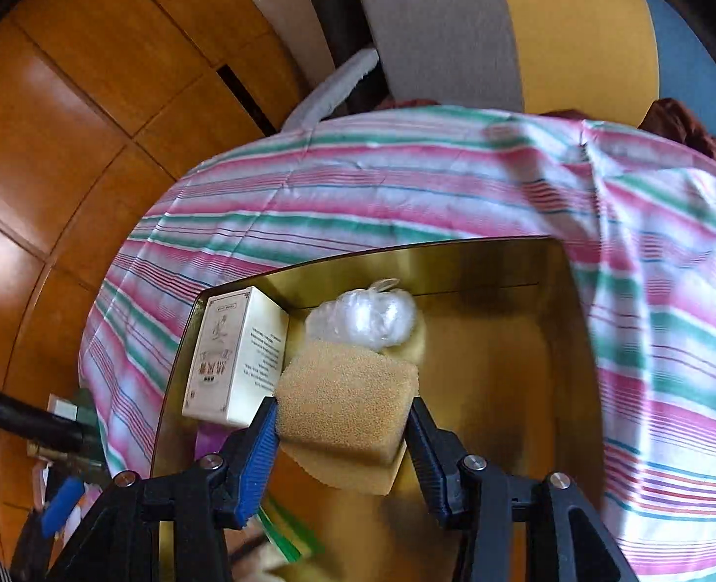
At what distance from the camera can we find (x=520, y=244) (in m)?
0.148

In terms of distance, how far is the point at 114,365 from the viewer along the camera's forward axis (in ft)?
1.119

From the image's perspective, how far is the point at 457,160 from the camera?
269mm

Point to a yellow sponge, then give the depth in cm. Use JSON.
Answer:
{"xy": [349, 397], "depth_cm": 10.5}

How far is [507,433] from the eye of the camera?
14.5cm

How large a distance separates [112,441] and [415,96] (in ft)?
3.296

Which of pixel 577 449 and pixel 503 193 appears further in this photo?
pixel 503 193

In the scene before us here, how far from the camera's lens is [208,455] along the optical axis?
71 mm

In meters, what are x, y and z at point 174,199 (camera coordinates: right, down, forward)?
(-0.388, -0.207, 0.542)

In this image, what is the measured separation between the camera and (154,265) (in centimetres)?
42.9

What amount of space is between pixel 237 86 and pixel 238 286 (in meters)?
0.987

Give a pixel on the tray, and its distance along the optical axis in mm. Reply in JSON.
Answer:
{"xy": [496, 373], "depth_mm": 166}

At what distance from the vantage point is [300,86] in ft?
3.473

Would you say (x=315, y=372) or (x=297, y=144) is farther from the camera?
(x=297, y=144)

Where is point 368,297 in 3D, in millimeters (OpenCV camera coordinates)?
(7, 4, 184)

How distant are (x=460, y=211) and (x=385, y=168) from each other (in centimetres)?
10.4

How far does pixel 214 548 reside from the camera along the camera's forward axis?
0.039m

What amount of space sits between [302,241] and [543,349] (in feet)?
0.760

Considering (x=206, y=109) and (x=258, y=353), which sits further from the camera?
(x=206, y=109)
